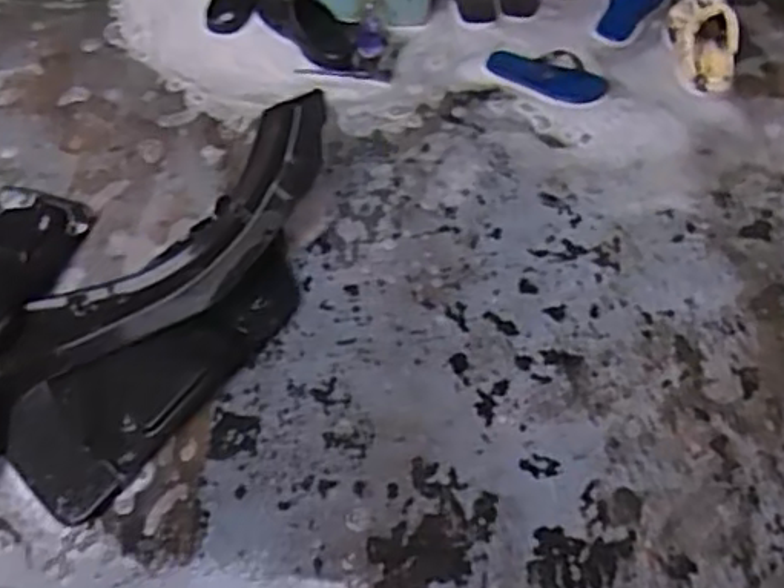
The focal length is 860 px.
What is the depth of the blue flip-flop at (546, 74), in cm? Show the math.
Opposite edges: (485, 71), (607, 82)
Physical size ≈ 24.6 cm
Size in the image = √((607 − 485)² + (82 − 71)²) = 122 px
Distance = focal length × physical size ÷ size in the image = 860 × 24.6 ÷ 122 = 173.4 cm
